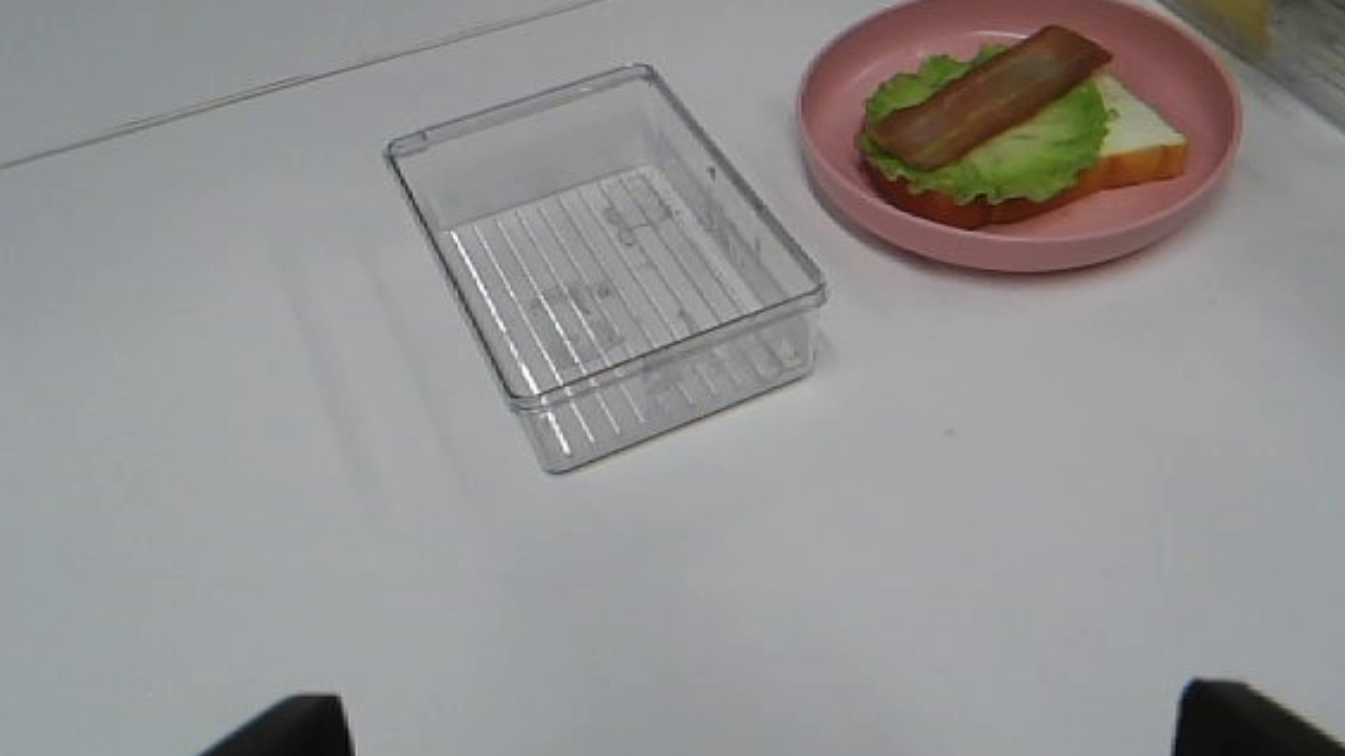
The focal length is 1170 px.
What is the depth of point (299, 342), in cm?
52.5
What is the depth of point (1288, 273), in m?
0.52
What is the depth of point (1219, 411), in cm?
47.3
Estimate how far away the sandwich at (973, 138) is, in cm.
57.3
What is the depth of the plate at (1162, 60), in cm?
54.5
